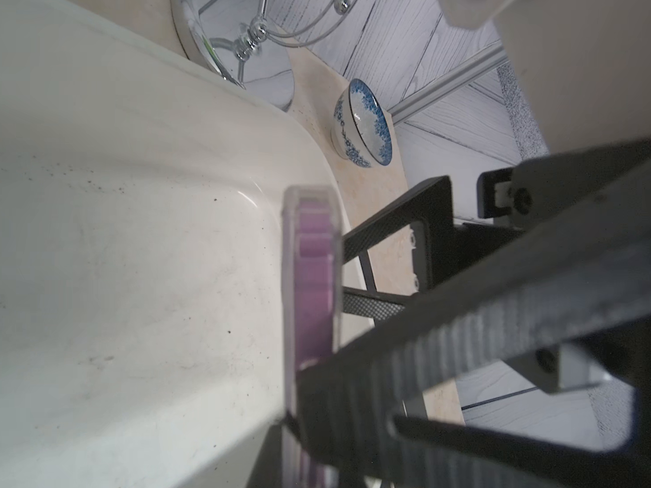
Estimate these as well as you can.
* **the surface at (44, 64) depth value:** 0.131 m
* **the surface at (62, 483) depth estimate:** 0.128 m
* **Euclidean the surface at (88, 393)–the surface at (339, 147):** 0.392 m
* **the surface at (432, 59) vs the surface at (88, 393) nearer camera:** the surface at (88, 393)
